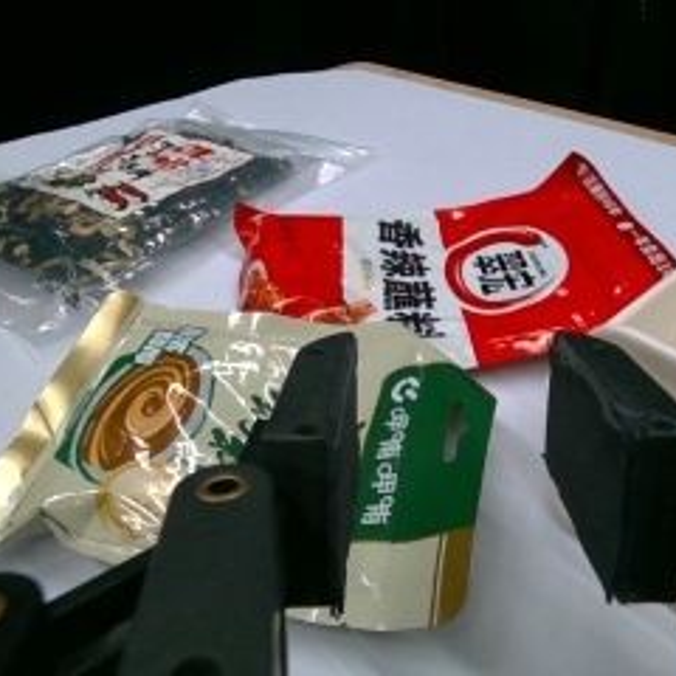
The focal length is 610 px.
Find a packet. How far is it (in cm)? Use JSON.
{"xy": [505, 271], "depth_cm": 32.1}
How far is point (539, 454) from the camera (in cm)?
23.1
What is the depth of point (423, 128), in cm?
52.0
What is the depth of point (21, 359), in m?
0.29
